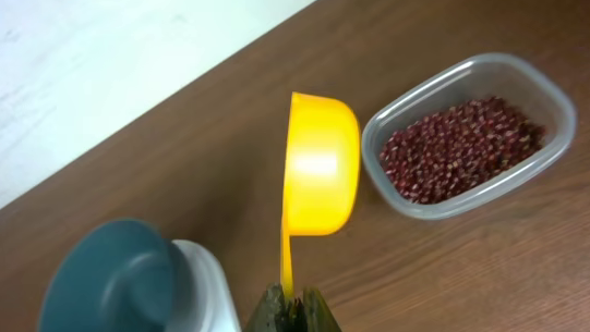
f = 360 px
(1) Would the scoop at (321,179) be farther from the viewpoint than the beans at (459,148)?
A: No
B: Yes
Solution: A
(2) How far does the camera sit from the surface at (398,186)?
A: 16.1 centimetres
B: 32.1 centimetres
Solution: B
(3) Which of the surface at (449,272) and the surface at (155,98) is at the front, depth-wise?
A: the surface at (155,98)
B: the surface at (449,272)
Solution: B
(4) camera to the surface at (223,19) distance pls
A: 24.9 centimetres
B: 52.3 centimetres
Solution: B
(5) So how far away from us is the surface at (233,231) in this picture?
A: 24.5 centimetres
B: 76.1 centimetres
C: 43.2 centimetres
Solution: C
(6) Who's closer to the camera, the surface at (320,11) or the surface at (274,199)?
A: the surface at (320,11)
B: the surface at (274,199)
Solution: B
